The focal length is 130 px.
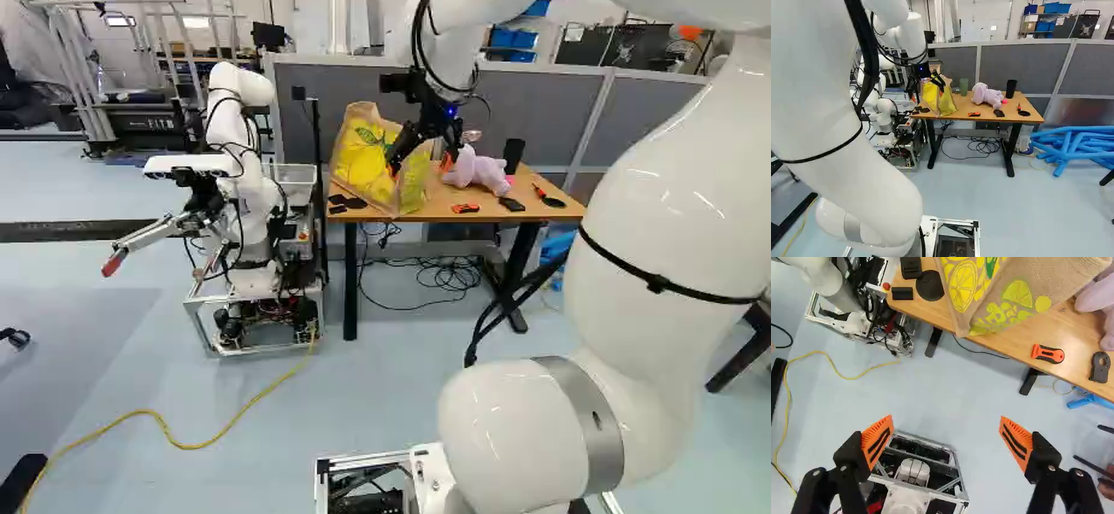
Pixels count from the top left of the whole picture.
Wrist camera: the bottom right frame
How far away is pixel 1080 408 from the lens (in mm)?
1198

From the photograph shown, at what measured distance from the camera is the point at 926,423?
1.135m

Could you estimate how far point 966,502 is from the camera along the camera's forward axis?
0.593 m

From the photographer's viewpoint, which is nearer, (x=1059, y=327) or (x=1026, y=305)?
(x=1026, y=305)

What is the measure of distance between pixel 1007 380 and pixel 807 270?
1270 mm

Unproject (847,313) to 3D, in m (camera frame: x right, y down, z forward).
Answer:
(-0.405, -0.305, 0.579)

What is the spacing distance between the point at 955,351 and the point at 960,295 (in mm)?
785

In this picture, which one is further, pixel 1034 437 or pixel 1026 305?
pixel 1026 305

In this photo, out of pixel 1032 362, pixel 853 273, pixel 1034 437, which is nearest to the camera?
pixel 1034 437

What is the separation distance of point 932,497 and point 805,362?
135.4 cm

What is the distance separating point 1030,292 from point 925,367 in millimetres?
969

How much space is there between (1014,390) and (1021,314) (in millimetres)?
1073

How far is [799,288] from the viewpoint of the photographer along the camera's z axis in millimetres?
1060

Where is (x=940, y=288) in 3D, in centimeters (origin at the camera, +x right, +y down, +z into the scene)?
(-0.7, -30.1, 42.0)

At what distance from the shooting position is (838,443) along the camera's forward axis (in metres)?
1.107

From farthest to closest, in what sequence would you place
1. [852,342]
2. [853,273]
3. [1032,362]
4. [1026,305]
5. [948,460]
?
[852,342] → [948,460] → [853,273] → [1032,362] → [1026,305]

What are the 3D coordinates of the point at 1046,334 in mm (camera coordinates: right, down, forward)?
(348, -170, 438)

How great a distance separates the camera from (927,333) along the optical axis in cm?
111.9

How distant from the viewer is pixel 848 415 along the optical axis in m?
1.103

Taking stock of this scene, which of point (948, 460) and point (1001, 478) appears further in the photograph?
point (1001, 478)

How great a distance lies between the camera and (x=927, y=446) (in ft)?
3.293

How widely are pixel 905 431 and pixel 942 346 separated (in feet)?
2.583

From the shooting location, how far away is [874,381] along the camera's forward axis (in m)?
1.108
